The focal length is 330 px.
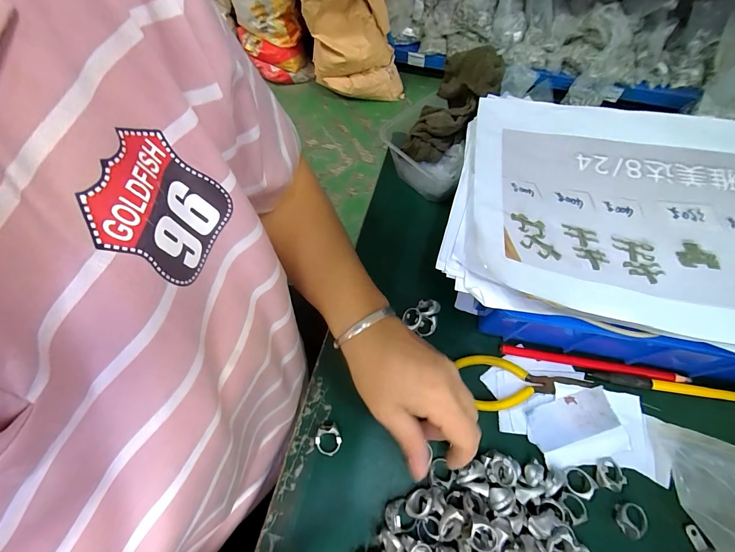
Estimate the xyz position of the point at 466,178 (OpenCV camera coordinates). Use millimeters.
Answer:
(89, -87, 290)

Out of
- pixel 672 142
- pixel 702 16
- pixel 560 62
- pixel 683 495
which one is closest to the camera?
pixel 683 495

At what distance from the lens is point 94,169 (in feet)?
0.390

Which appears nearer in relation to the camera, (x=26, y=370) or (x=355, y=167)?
(x=26, y=370)

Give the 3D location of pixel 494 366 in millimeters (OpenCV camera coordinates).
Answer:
(118, 84, 303)

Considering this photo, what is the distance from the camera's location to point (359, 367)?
23.9cm

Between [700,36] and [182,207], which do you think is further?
[700,36]

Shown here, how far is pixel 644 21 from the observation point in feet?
3.897

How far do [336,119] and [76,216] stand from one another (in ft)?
5.656

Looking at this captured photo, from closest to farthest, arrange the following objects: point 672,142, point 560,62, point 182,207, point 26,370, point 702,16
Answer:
point 26,370 → point 182,207 → point 672,142 → point 702,16 → point 560,62

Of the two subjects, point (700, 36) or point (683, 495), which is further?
point (700, 36)

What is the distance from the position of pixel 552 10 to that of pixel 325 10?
3.064 feet

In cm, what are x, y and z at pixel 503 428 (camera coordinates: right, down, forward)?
(11.8, 13.2, 28.1)

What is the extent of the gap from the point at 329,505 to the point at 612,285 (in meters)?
0.266

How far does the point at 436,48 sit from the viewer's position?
5.287ft

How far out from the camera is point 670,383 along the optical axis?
0.949ft

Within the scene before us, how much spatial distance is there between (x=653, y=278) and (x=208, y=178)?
11.49 inches

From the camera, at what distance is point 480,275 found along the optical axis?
238 millimetres

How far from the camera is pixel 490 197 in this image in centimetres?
25.0

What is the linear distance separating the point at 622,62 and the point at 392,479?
67.22 inches

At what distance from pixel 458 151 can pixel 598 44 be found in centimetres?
139.7

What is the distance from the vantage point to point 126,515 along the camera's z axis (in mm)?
164

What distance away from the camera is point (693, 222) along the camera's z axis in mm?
248
